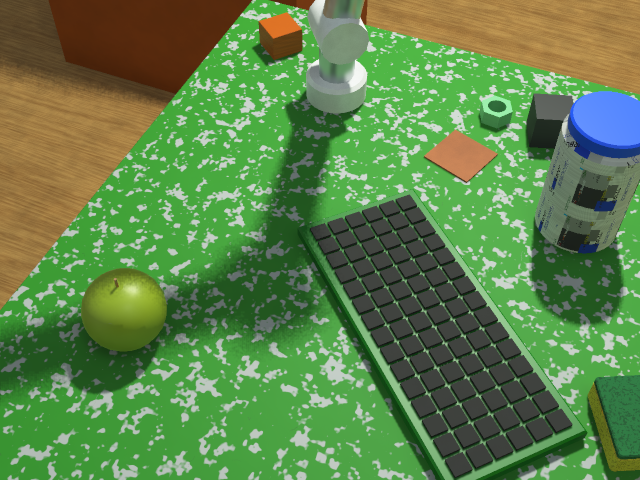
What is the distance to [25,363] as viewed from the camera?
73.7cm

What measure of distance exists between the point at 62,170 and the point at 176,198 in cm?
111.5

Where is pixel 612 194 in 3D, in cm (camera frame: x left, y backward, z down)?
(-26.3, -74.9, -4.1)

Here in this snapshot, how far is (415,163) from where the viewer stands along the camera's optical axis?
90.0 cm

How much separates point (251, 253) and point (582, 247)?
1.056 ft

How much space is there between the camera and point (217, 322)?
0.766 m

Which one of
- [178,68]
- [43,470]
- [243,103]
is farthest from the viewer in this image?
[178,68]

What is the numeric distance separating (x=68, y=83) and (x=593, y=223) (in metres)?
1.618

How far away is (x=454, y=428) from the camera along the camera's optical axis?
0.683m

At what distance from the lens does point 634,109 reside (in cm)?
73.9

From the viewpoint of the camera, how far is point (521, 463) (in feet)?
2.192

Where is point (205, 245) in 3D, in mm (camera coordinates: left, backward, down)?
(113, -824, 5)

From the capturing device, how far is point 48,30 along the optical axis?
2.220m

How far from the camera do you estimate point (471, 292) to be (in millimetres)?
772

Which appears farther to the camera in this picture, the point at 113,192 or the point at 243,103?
the point at 243,103

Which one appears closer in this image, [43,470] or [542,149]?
[43,470]

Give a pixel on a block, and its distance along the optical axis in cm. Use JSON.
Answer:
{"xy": [280, 36], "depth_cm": 99.1}

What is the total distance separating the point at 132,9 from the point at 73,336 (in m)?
1.316
